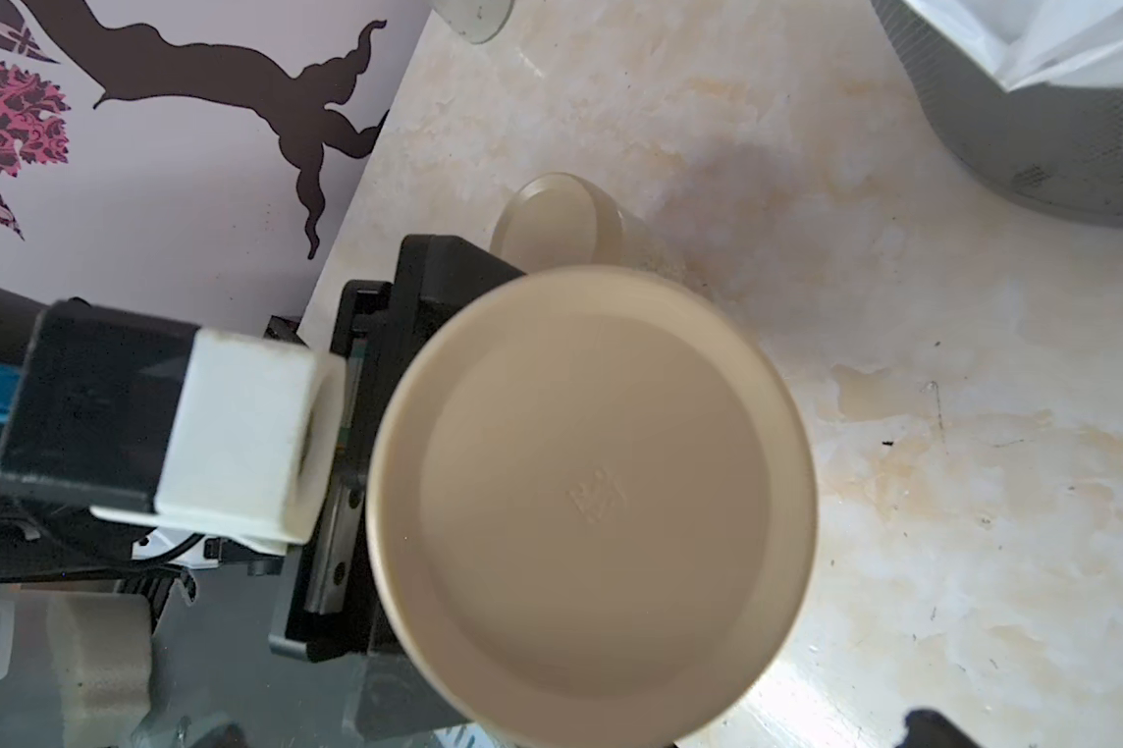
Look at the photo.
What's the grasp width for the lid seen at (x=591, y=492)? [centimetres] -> 7.4 cm
